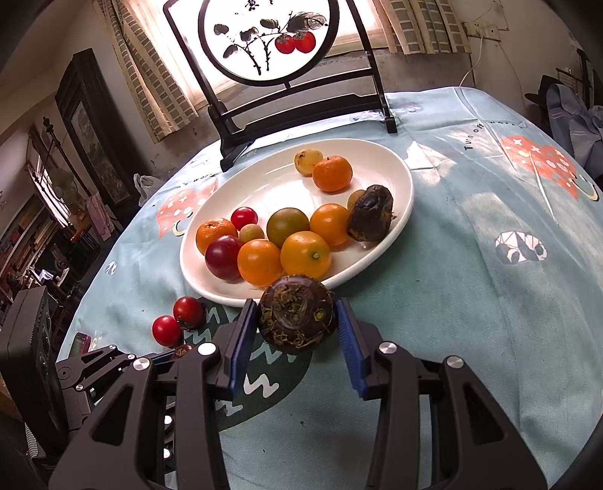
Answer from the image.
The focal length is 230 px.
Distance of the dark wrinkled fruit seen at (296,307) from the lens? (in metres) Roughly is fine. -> around 0.11 metres
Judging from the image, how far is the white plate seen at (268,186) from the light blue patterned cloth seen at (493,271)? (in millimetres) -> around 285 millimetres
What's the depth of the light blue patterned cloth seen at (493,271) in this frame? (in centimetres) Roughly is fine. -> around 12 centimetres
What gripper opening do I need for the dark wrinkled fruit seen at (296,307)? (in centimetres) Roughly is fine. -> around 4 centimetres
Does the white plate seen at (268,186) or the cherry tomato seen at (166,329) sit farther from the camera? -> the white plate
